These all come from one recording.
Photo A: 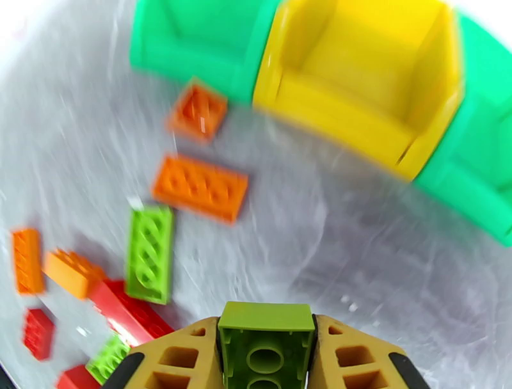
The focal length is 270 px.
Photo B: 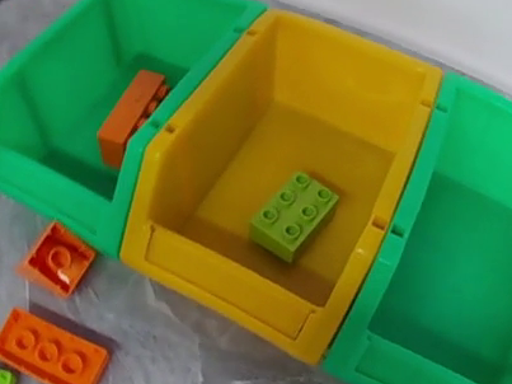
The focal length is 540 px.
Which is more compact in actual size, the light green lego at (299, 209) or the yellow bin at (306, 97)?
the light green lego
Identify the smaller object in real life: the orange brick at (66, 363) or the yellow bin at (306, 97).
the orange brick
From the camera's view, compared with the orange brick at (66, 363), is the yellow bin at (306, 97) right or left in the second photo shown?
right
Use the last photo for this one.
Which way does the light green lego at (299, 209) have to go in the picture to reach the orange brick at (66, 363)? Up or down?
down
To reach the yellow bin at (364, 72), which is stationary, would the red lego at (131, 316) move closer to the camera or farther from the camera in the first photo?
farther
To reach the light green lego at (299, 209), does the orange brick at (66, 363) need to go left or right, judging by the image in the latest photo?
right
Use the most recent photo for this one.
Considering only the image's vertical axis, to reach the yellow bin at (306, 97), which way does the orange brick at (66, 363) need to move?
up
